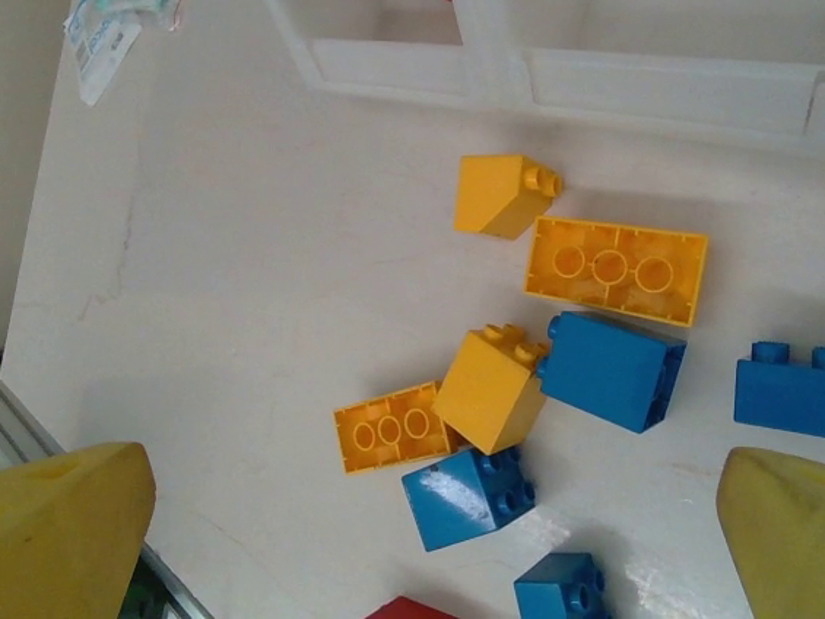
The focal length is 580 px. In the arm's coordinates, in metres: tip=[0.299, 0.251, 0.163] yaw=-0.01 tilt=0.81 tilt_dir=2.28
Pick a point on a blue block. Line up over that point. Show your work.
Blue block: at (815, 399)
Where the gripper would land: (636, 402)
Error right in the picture ≈ 0.050 m
Error up in the picture ≈ 0.004 m
Picture right, in the arm's axes = (cos(yaw), sin(yaw)) = (cos(-0.01), sin(-0.01)) = (1.000, -0.010)
Picture up, in the arm's axes = (-sin(yaw), cos(yaw)) = (0.010, 1.000)
Move = error right * picture right + error up * picture up = 0.050 * (1.000, -0.010) + 0.004 * (0.010, 1.000) = (0.050, 0.004) m
Goal = tip + move = (0.299, 0.251) + (0.050, 0.004) = (0.349, 0.255) m
Distance to move = sqrt(0.050^2 + 0.004^2) = 0.050 m
Already lined up (within 0.02 m)? 0.050 >= 0.02, so no
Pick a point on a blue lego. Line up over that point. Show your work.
Blue lego: at (611, 370)
Where the gripper would land: (636, 402)
Error right in the picture ≈ -0.008 m
Error up in the picture ≈ 0.010 m
Picture right, in the arm's axes = (cos(yaw), sin(yaw)) = (cos(-0.01), sin(-0.01)) = (1.000, -0.010)
Picture up, in the arm's axes = (-sin(yaw), cos(yaw)) = (0.010, 1.000)
Move = error right * picture right + error up * picture up = -0.008 * (1.000, -0.010) + 0.010 * (0.010, 1.000) = (-0.008, 0.010) m
Goal = tip + move = (0.299, 0.251) + (-0.008, 0.010) = (0.291, 0.261) m
Distance to move = sqrt((-0.008)^2 + 0.010^2) = 0.013 m
Already lined up (within 0.02 m)? 0.013 < 0.02, so yes
